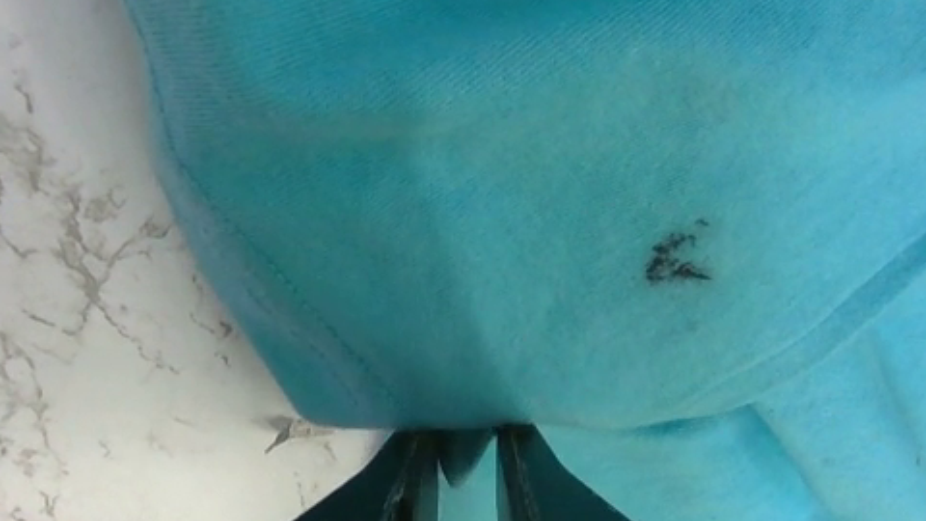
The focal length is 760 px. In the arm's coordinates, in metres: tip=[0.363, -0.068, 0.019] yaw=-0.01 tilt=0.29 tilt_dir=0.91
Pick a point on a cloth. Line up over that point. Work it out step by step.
Cloth: pixel (678, 166)
Spot straight below the gripper: (463, 423)
Gap right in the picture ≈ 0.029 m
Gap up in the picture ≈ 0.058 m
Picture right, in the arm's axes = (cos(yaw), sin(yaw)) = (cos(-0.01), sin(-0.01)) = (1.000, -0.010)
Picture up, in the arm's axes = (-sin(yaw), cos(yaw)) = (0.010, 1.000)
Move = gap right × picture right + gap up × picture up = 0.029 × (1.000, -0.010) + 0.058 × (0.010, 1.000) = (0.030, 0.058) m
New position = tip + move = (0.363, -0.068) + (0.030, 0.058) = (0.393, -0.010) m
Distance to move = √(0.030² + 0.058²) = 0.065 m
Lined up before moving (within 0.02 m)? 0.065 ≥ 0.02, so no
